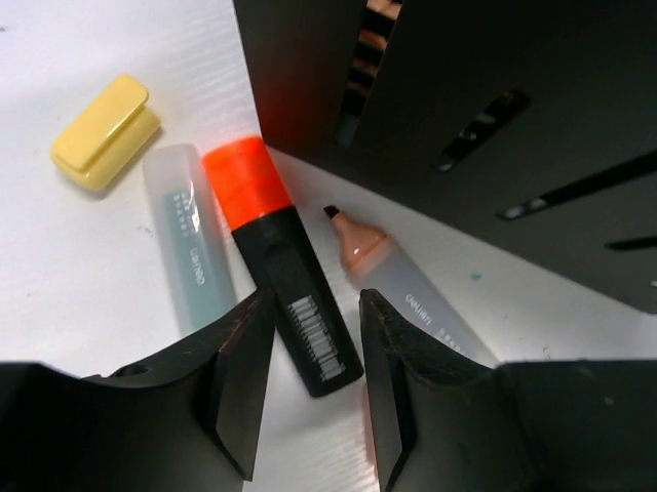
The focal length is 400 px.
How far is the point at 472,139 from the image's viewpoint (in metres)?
0.103

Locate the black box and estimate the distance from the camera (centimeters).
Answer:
(493, 113), 8.9 centimeters

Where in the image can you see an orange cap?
[247, 181]

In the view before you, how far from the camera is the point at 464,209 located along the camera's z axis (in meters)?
0.150

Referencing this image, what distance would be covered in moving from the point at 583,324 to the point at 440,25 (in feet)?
0.524

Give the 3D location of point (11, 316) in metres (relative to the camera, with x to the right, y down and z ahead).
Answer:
(-0.126, 0.025, 0.156)

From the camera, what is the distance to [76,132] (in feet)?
0.493

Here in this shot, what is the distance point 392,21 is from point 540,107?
34 millimetres

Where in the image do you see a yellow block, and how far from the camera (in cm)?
[106,131], 15.1 cm

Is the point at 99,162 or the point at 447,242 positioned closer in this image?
the point at 99,162

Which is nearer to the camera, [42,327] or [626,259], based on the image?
[626,259]

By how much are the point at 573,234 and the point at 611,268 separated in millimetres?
28

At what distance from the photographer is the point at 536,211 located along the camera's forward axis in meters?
0.127

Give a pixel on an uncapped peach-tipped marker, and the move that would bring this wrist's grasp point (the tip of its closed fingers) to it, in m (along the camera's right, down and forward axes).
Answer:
(395, 279), offset (0.032, -0.005, 0.012)

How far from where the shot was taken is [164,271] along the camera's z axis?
0.164m

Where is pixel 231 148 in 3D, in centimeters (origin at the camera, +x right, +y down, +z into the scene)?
(-3.9, -4.1, 15.7)

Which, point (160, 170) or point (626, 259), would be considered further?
point (160, 170)

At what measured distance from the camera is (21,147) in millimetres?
164

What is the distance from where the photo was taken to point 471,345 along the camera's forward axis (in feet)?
0.535

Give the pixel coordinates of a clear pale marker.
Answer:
[190, 241]

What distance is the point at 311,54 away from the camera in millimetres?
96
